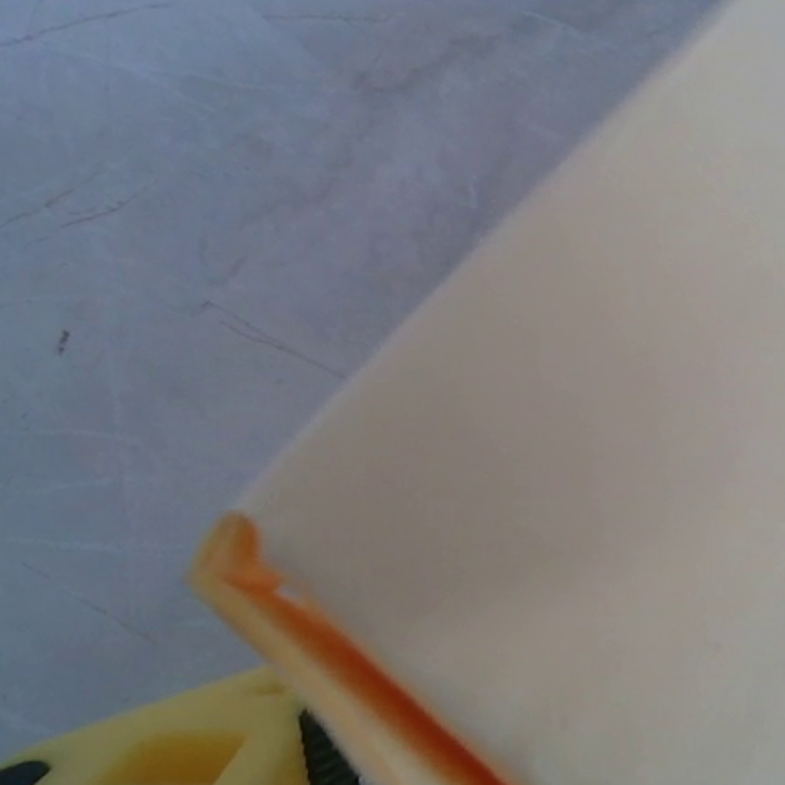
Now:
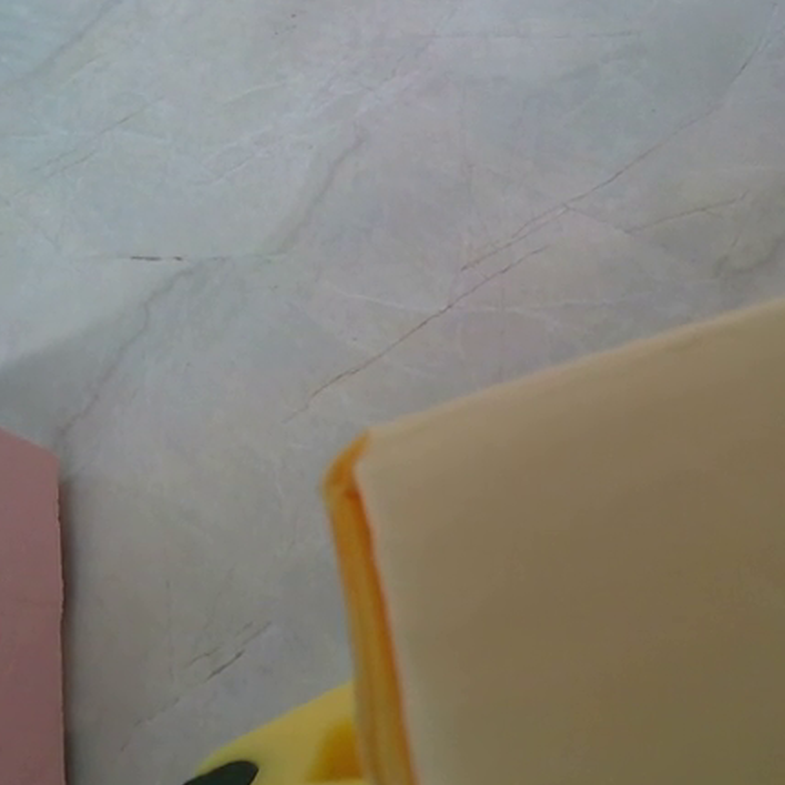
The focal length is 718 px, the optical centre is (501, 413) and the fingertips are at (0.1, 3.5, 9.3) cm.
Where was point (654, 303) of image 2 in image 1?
[292, 100]
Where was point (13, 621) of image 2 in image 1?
out of view
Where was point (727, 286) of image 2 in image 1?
[365, 101]
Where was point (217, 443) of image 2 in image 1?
out of view
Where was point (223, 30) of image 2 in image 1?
out of view
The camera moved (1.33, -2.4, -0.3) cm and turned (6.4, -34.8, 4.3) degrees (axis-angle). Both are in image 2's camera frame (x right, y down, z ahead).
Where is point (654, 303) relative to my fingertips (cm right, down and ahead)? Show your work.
In image 1: (292, 100)
Lens distortion: small
Without the rotation = (292, 100) rotated by (-6.4, 34.8, -4.3) degrees = (722, 191)
Disparity in y = 191 - 303 = -112 px
Pixels from centre = 191 - 413 = -222 px
Depth = (focal length * move down - pixels from centre * move ahead) / disparity = (718 * (-2.4) - (-222) * (-0.3)) / (-112) = (-1723.2 - 66.6) / (-112) = -1789.8 / (-112) = 16.0 cm
Right of the camera = (x - centre x) * depth / focal length = (654 - 501) * 16.0 / 718 = 3.4 cm
Down from the camera = (y - centre y) * depth / focal length = (303 - 413) * 16.0 / 718 = -2.5 cm
From the fingertips = (right, down, depth) - fingertips = (3.4, -2.5, 16.0) - (0.1, 3.5, 9.3) = (3.3, -6.0, 6.7) cm
Between the fingers? no
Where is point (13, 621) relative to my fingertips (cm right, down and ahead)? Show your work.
In image 1: out of view, so can't triangulate
Depth: about 14.1 cm
Right of the camera = (x - centre x) * depth / focal length = (13 - 501) * 14.1 / 718 = -9.6 cm
Down from the camera = (y - centre y) * depth / focal length = (621 - 413) * 14.1 / 718 = 4.1 cm
From the fingertips = (right, down, depth) - fingertips = (-9.6, 4.1, 14.1) - (0.1, 3.5, 9.3) = (-9.7, 0.6, 4.8) cm
Between the fingers? no
